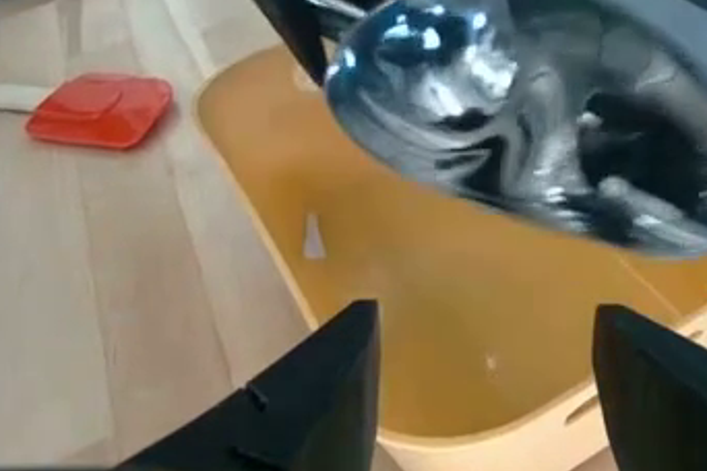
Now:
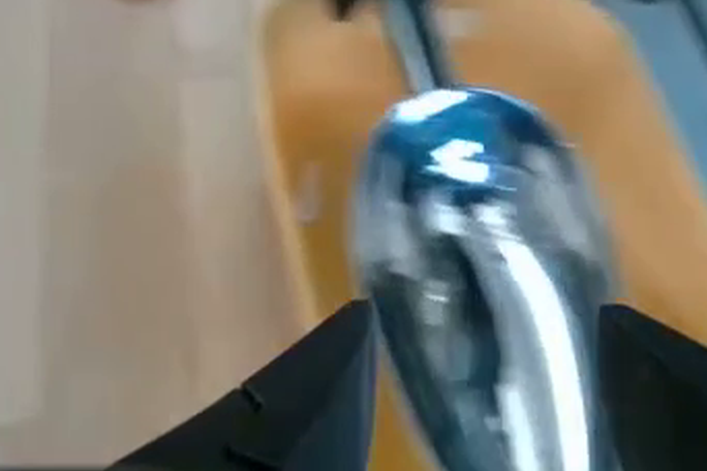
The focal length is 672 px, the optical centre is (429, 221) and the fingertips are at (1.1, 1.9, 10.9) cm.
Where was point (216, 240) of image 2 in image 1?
[224, 279]
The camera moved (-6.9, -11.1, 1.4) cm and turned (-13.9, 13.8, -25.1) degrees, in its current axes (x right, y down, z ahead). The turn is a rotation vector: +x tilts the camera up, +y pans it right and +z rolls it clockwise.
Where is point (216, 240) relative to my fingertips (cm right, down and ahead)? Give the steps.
In image 1: (224, 279)
Lens distortion: small
Corrected for the turn = (224, 279) rotated by (13.9, -13.8, 25.1) degrees = (57, -29)
Shift in y = -29 - 240 = -269 px
Pixels from centre = -29 - 221 = -250 px
Depth = (focal length × move down - pixels from centre × move ahead) / shift = (672 × (-11.1) - (-250) × 1.4) / (-269) = (-7459.2 - (-350)) / (-269) = -7109.2 / (-269) = 26.4 cm
Right of the camera = (x - centre x) × depth / focal length = (216 - 429) × 26.4 / 672 = -8.4 cm
Down from the camera = (y - centre y) × depth / focal length = (240 - 221) × 26.4 / 672 = 0.7 cm
From the fingertips = (right, down, depth) - fingertips = (-8.4, 0.7, 26.4) - (1.1, 1.9, 10.9) = (-9.5, -1.2, 15.5) cm
Between the fingers? no
